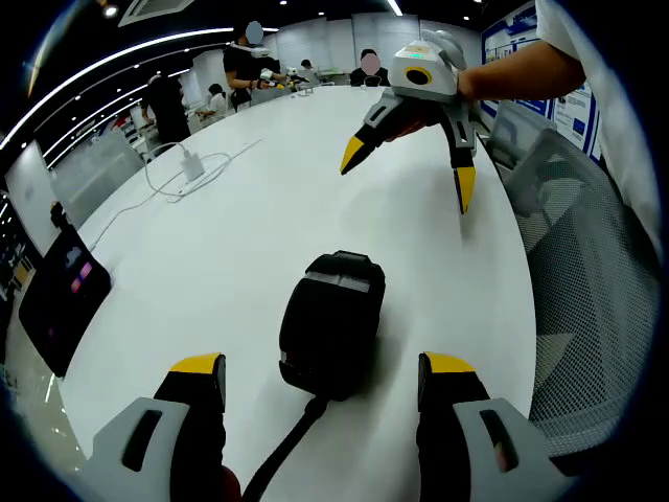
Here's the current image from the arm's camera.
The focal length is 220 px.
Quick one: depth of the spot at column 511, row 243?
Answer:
Roughly 22.0 cm.
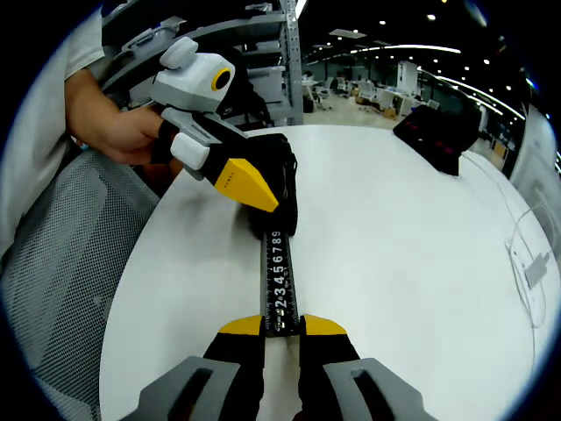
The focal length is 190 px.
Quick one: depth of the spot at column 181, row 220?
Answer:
Roughly 21.9 cm.
